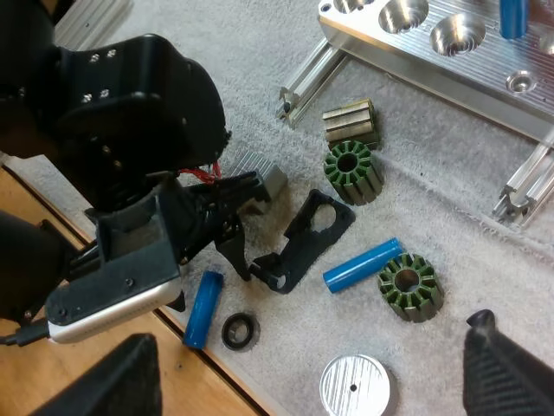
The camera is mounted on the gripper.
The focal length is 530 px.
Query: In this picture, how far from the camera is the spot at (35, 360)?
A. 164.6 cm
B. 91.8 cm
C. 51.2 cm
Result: C.
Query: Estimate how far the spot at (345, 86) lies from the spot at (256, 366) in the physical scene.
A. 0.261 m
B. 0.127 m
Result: A.
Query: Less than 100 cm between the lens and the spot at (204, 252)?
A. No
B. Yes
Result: B.
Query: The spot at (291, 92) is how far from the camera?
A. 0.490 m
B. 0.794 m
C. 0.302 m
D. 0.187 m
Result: A.
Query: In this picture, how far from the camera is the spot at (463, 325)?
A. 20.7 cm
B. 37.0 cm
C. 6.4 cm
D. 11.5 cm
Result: B.
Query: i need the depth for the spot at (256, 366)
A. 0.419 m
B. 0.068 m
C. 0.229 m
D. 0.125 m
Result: A.
